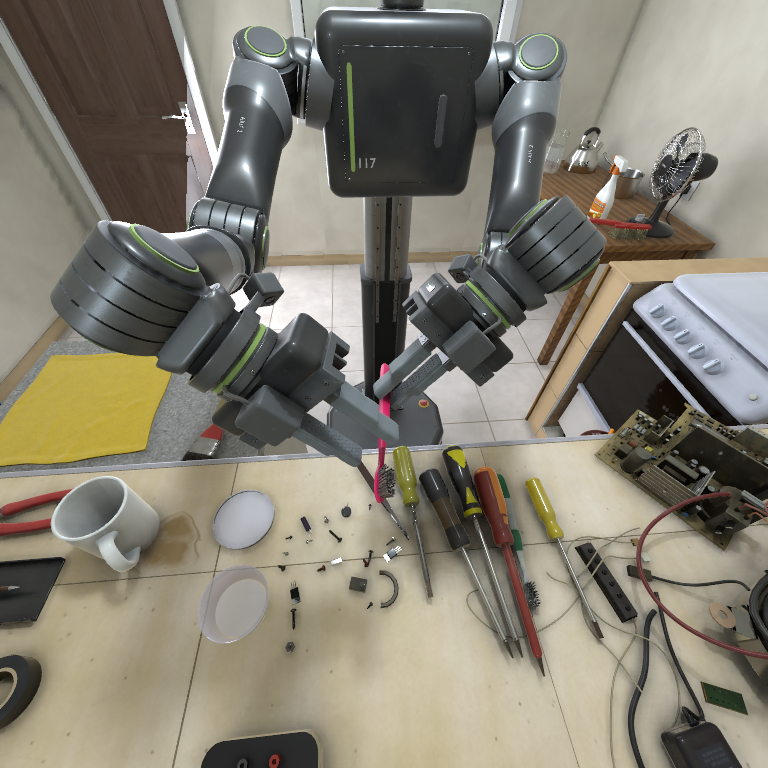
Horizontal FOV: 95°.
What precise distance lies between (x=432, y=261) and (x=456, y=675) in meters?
2.922

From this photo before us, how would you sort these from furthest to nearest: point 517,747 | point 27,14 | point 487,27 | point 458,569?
point 27,14
point 487,27
point 458,569
point 517,747

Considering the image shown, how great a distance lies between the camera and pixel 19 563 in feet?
1.512

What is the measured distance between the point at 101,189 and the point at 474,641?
3.109 m

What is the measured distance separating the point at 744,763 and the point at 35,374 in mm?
1385

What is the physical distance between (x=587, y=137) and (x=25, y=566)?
328.4cm

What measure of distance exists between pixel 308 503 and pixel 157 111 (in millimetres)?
2583

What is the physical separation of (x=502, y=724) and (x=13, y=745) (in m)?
0.499

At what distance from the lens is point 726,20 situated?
4.987 ft

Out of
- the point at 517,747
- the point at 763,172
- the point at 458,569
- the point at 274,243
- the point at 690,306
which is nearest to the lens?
the point at 517,747

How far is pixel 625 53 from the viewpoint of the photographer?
2071 millimetres

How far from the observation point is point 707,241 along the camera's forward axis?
1612 millimetres

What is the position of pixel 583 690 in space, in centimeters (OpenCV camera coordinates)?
(22.2, 34.1, 39.0)

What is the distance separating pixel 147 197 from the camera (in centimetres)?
233.8

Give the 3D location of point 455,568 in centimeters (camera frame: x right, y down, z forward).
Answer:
(9.6, 24.7, 47.1)

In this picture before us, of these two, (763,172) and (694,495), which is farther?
(763,172)

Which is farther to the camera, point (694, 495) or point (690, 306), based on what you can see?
point (690, 306)

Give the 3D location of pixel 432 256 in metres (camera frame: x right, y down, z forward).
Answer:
(0.404, -1.063, 2.928)

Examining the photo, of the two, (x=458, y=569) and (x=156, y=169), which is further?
(x=156, y=169)

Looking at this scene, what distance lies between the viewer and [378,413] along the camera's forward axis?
11.82 inches

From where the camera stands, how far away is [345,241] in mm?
2778

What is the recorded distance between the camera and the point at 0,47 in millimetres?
1844

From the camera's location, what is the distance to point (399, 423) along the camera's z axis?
1532 millimetres
